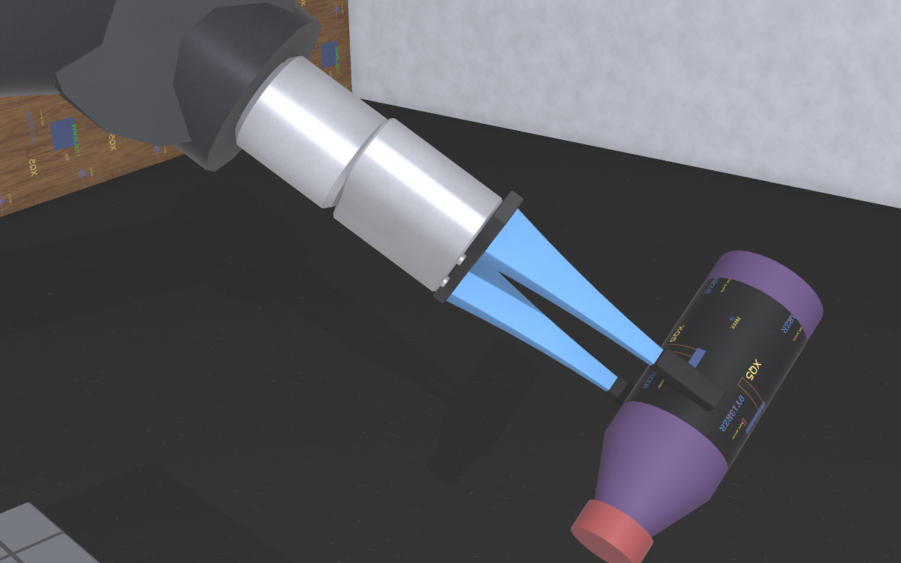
Who is nearer to the camera, the bottle at (676,433) or the spot at (560,110)? Answer: the bottle at (676,433)
How far into the scene is the spot at (195,104), counting from the camera? Answer: roughly 19.9 inches
How far is the spot at (631,451) from where the picture was taken? Answer: roughly 20.2 inches
At what distance from the camera does the spot at (612,483) appear? Answer: roughly 20.3 inches
Give me the range from the camera to the spot at (600,103). Answer: roughly 143.6 inches
Tell me the distance between the bottle at (676,433) and the spot at (600,103). Answer: roughly 126.0 inches
